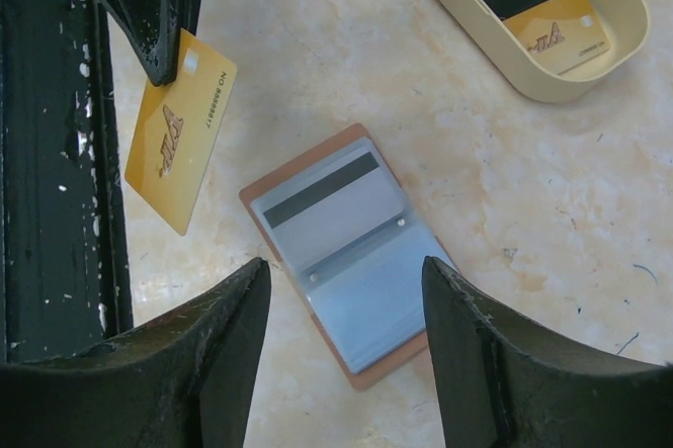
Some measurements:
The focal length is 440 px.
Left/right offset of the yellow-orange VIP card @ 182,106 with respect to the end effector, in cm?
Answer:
The lateral offset of the yellow-orange VIP card @ 182,106 from the gripper fingertips is 7.3 centimetres left.
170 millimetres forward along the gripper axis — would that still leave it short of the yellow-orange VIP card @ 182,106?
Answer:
No
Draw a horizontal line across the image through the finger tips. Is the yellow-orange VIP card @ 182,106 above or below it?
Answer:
In the image, the yellow-orange VIP card @ 182,106 is above the finger tips.
